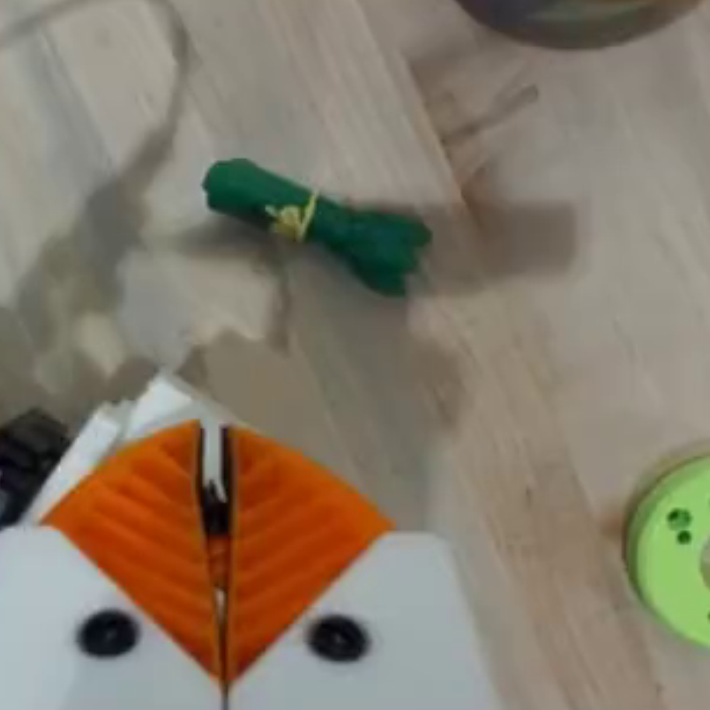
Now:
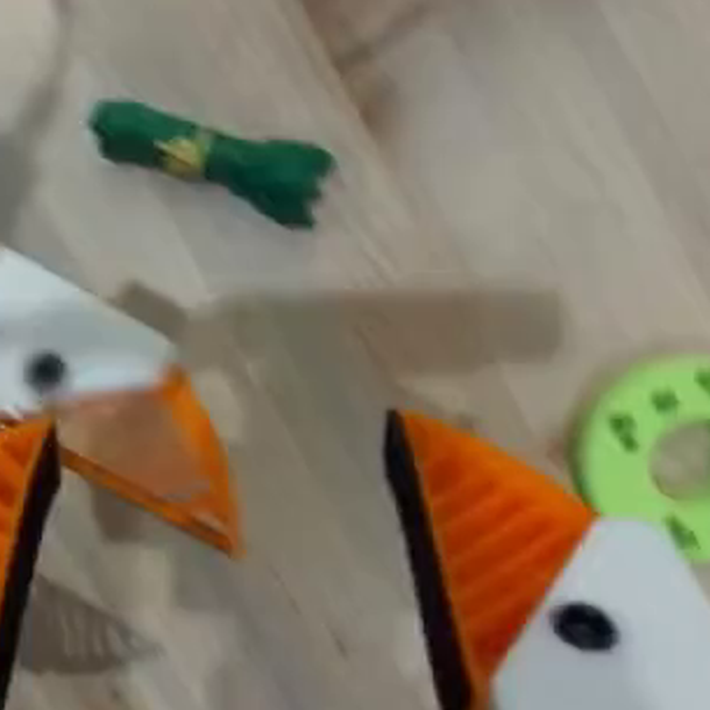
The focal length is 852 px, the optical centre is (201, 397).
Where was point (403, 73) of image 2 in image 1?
[510, 156]
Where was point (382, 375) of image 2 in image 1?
[456, 442]
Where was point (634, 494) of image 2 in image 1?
[681, 584]
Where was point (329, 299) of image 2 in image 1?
[411, 364]
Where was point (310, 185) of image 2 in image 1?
[408, 261]
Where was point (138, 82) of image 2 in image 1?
[248, 137]
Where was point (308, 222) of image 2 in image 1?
[401, 291]
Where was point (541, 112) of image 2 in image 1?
[640, 208]
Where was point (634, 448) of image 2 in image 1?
[687, 540]
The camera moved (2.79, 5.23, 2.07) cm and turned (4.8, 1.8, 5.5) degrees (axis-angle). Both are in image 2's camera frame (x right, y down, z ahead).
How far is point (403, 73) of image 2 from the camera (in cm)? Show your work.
Same point in image 1: (510, 156)
Lens distortion: small
Corrected for the turn = (510, 156) rotated by (-4.8, -1.8, -5.5) degrees = (454, 207)
Parallax in y = 207 − 73 = 134 px
Pixels from centre = 207 − 397 = -190 px
Depth = (focal length × move down − pixels from centre × move ahead) / parallax = (852 × 5.23 − (-190) × 2.07) / 134 = (4455.96 − (-393.3)) / 134 = 4849.26 / 134 = 36.2 cm
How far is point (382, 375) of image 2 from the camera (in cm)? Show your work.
Same point in image 1: (456, 442)
Lens distortion: small
Corrected for the turn = (456, 442) rotated by (-4.8, -1.8, -5.5) degrees = (435, 490)
Parallax in y = 490 − 375 = 115 px
Pixels from centre = 490 − 397 = 93 px
Depth = (focal length × move down − pixels from centre × move ahead) / parallax = (852 × 5.23 − 93 × 2.07) / 115 = (4455.96 − 192.51) / 115 = 4263.45 / 115 = 37.1 cm
